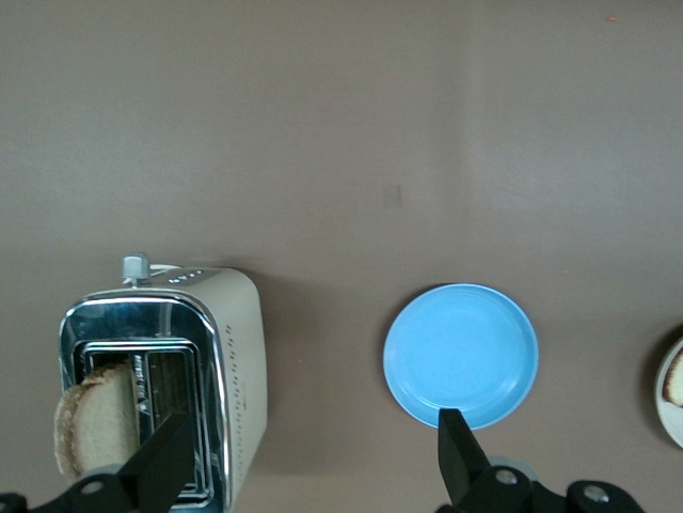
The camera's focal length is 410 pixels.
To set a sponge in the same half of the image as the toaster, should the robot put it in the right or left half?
Left
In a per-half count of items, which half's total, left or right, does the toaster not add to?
Right
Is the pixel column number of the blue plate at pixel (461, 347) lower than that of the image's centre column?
No
